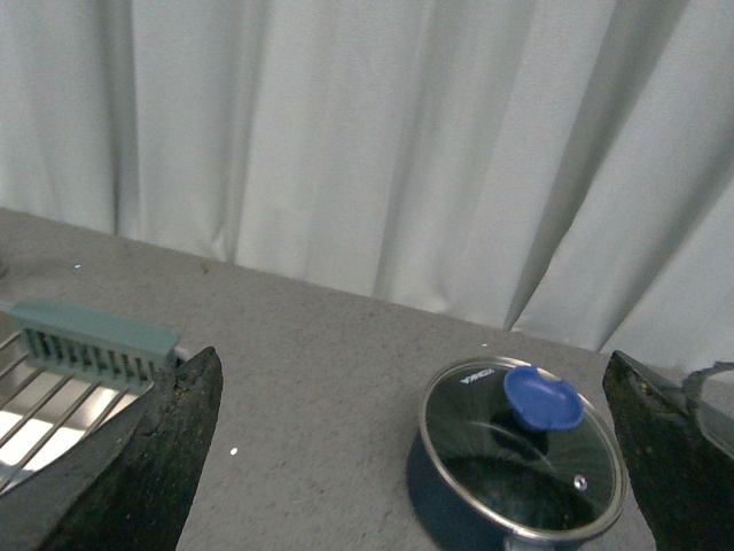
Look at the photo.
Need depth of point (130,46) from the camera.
0.545 m
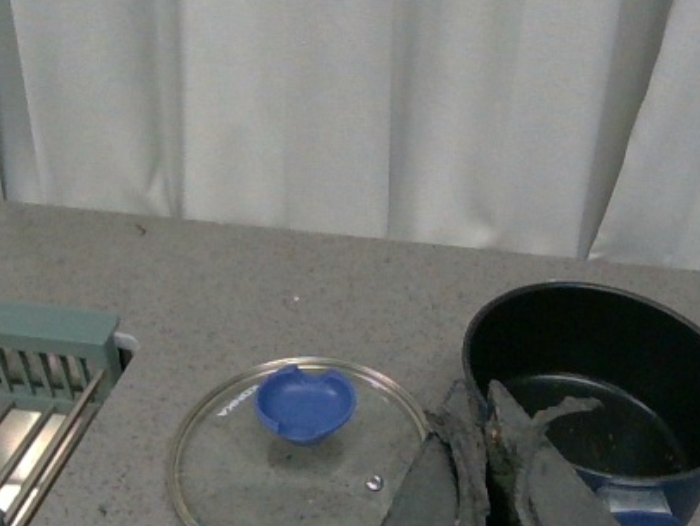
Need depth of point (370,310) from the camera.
0.590 m
